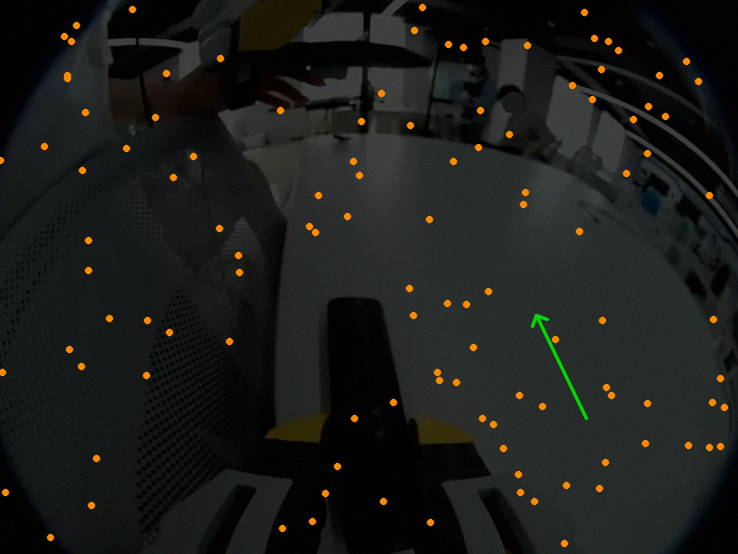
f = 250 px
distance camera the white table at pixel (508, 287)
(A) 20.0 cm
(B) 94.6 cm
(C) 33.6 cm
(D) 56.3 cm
A
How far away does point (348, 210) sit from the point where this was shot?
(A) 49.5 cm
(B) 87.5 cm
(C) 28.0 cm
C
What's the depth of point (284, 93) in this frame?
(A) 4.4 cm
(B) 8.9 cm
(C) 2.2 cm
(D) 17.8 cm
D
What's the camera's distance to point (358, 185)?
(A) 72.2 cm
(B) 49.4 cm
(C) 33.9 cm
C
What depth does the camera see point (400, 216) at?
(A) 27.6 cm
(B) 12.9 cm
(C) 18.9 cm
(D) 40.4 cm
A
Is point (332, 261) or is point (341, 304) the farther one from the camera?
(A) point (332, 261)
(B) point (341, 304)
A
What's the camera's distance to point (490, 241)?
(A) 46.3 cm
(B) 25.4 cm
B
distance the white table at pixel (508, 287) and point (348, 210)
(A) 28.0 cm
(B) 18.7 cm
B
